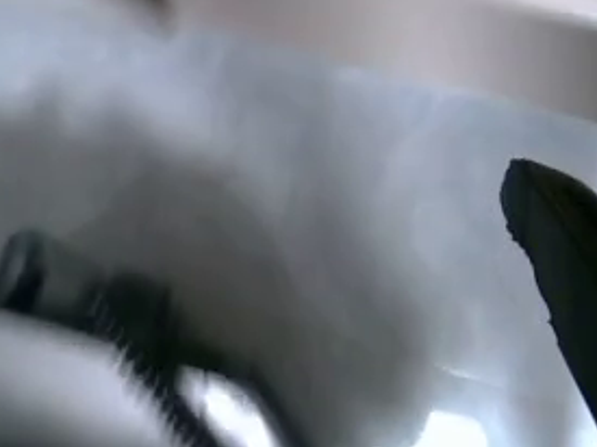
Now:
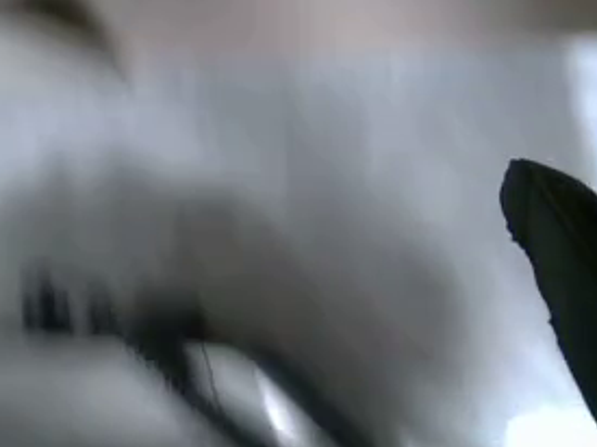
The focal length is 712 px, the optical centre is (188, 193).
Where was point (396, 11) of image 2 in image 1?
[476, 50]
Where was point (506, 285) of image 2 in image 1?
[481, 335]
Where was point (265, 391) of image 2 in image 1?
[256, 421]
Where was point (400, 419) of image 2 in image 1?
[342, 439]
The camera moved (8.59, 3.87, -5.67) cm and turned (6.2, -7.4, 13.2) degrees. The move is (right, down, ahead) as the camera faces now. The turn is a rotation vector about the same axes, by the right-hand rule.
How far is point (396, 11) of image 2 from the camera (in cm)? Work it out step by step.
Match in image 1: (476, 50)
Lens distortion: small
Without the rotation = (476, 50) rotated by (-6.2, 7.4, -13.2) degrees = (547, 47)
Disparity in x = 547 - 396 = 151 px
Pixels from centre = 547 - 188 = 359 px
Depth = (focal length · move right - pixels from centre · move ahead) / disparity = (712 · 8.59 - 359 · (-5.67)) / 151 = (6116.08 - (-2035.53)) / 151 = 8151.61 / 151 = 54.0 cm
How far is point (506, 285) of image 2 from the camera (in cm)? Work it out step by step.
Match in image 1: (481, 335)
Lens distortion: small
Without the rotation = (481, 335) rotated by (-6.2, 7.4, -13.2) degrees = (640, 340)
Disparity in x = 640 - 506 = 134 px
Pixels from centre = 640 - 188 = 452 px
Depth = (focal length · move right - pixels from centre · move ahead) / disparity = (712 · 8.59 - 452 · (-5.67)) / 134 = (6116.08 - (-2562.84)) / 134 = 8678.92 / 134 = 64.8 cm
